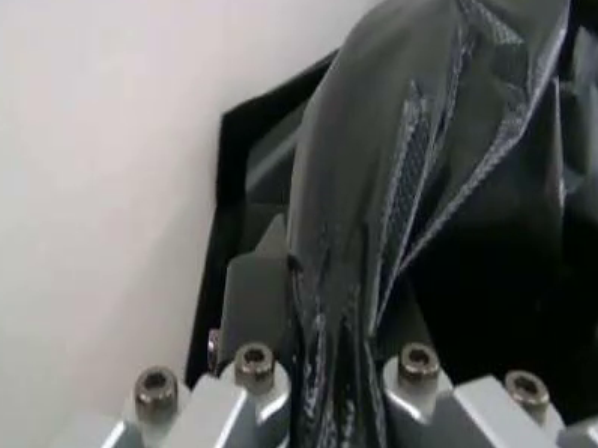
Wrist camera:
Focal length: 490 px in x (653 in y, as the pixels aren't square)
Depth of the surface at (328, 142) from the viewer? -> 0.114 m
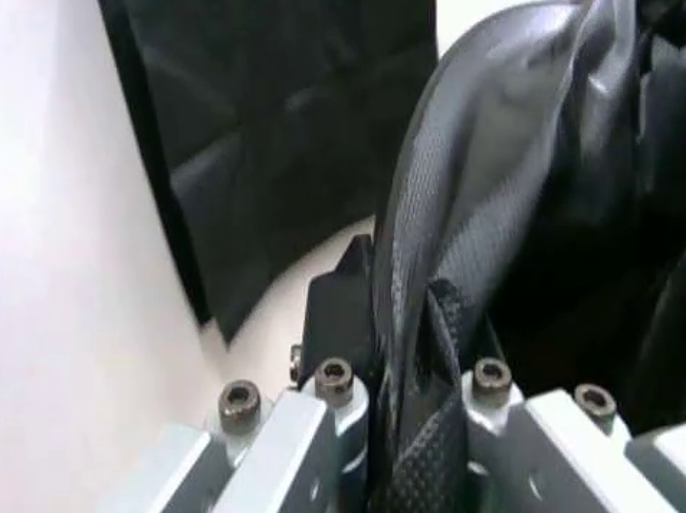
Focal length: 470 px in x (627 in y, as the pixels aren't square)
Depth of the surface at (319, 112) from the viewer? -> 0.414 m
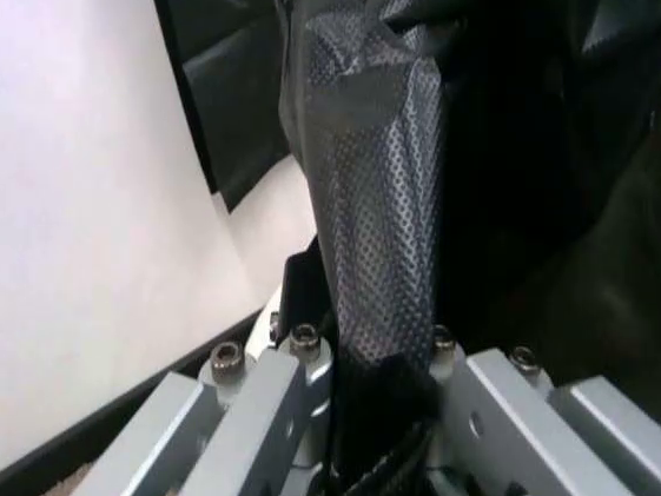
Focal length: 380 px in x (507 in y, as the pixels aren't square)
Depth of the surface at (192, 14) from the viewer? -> 0.307 m
